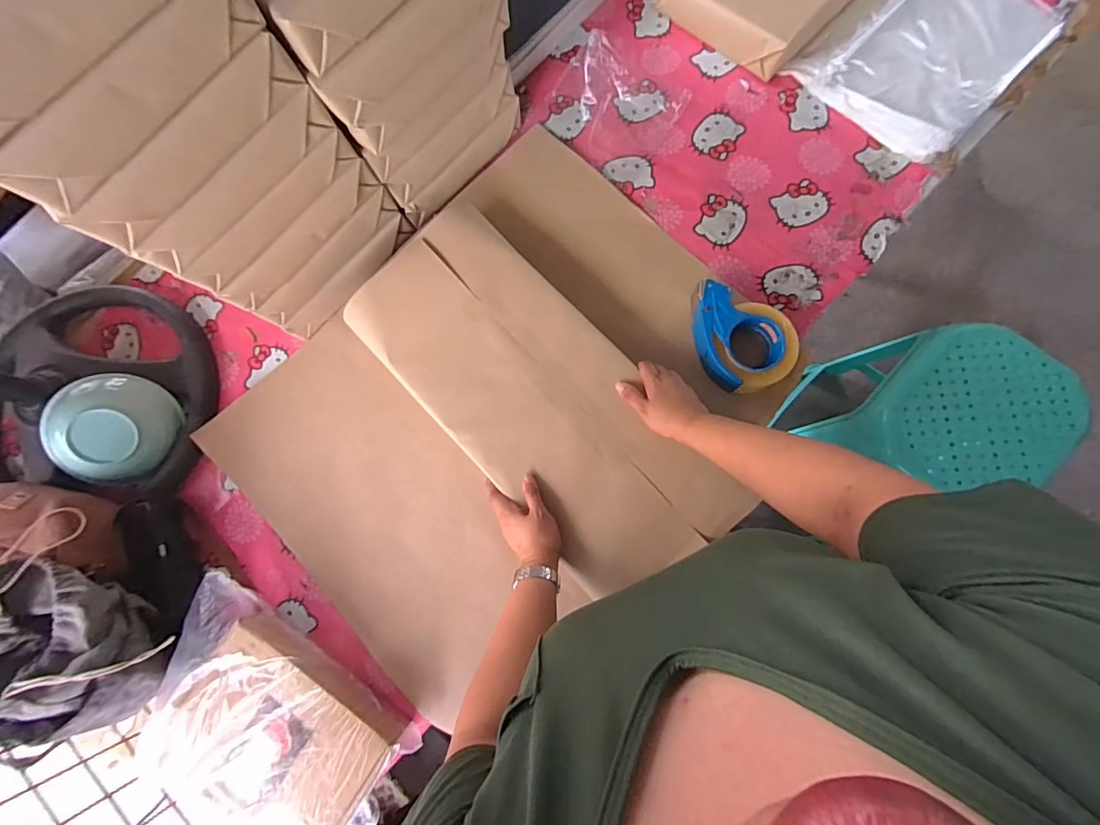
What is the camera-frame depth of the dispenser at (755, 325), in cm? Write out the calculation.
Opposite edges: (727, 286), (728, 392)
True size across the line of sight ≈ 15.7 cm
Apparent size = √((728 - 727)² + (392 - 286)²) = 106 px
Focal length ≈ 480 px
Distance = focal length × true size / apparent size = 480 × 15.7 / 106 = 71.1 cm
